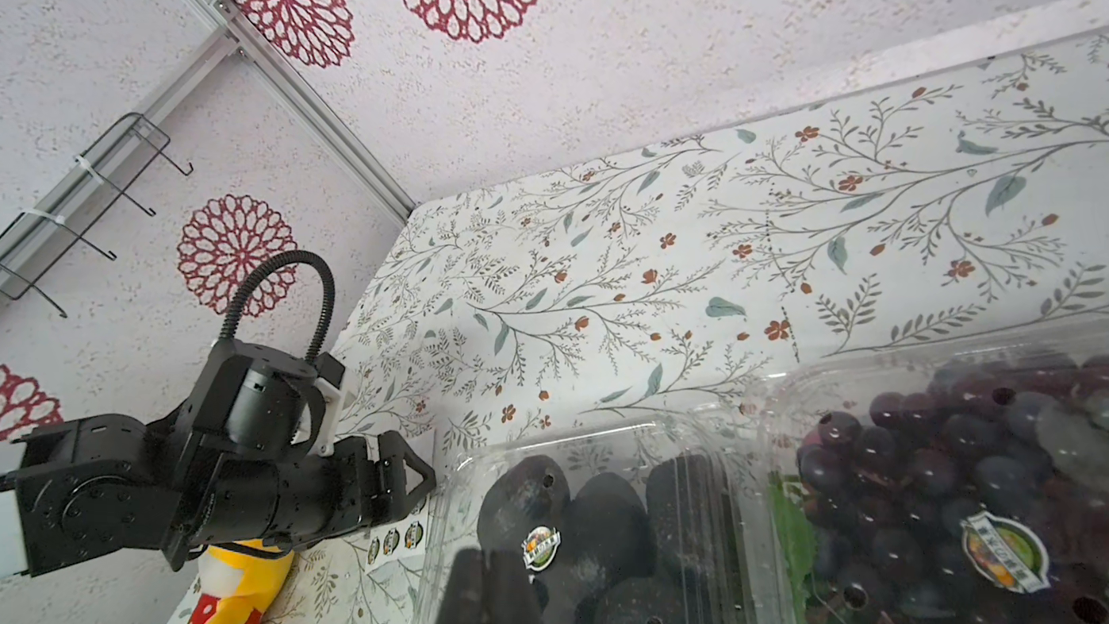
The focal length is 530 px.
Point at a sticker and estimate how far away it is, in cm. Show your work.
Pixel: (1005, 549)
Endpoints: (995, 583), (1017, 521)
Span in pixels = √((1017 - 995)² + (583 - 521)²) = 66 px
Physical span ≈ 2.2 cm
Distance from the camera = focal length × physical span / span in pixels = 530 × 2.2 / 66 = 17.7 cm
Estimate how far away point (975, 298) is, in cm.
32.0
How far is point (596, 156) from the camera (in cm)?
70.5
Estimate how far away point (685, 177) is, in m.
0.544
